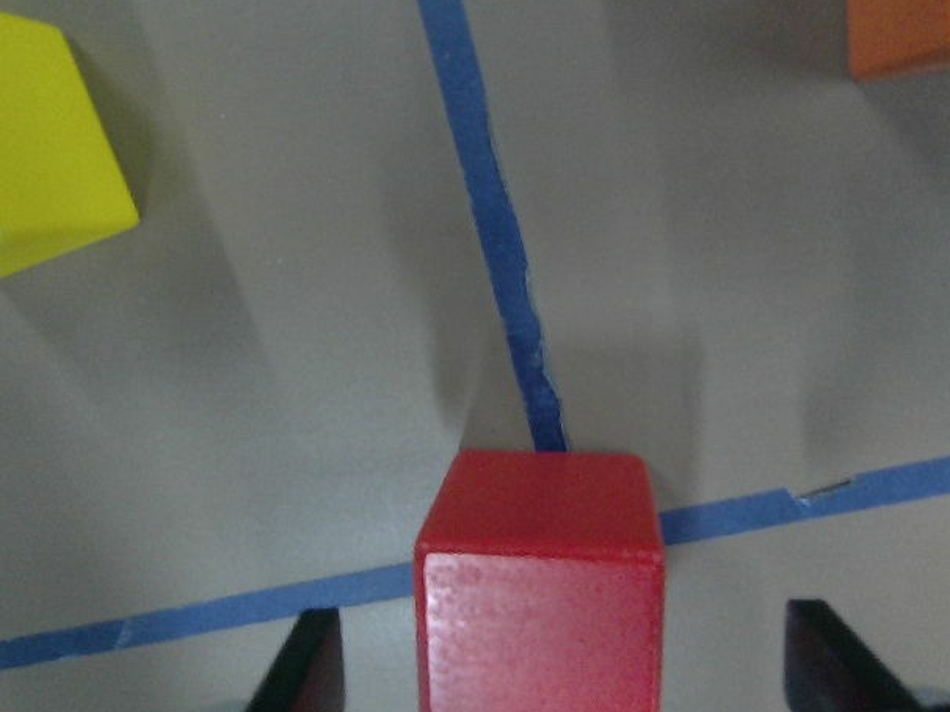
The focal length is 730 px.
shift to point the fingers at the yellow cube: left: 0.105 m; up: 0.093 m
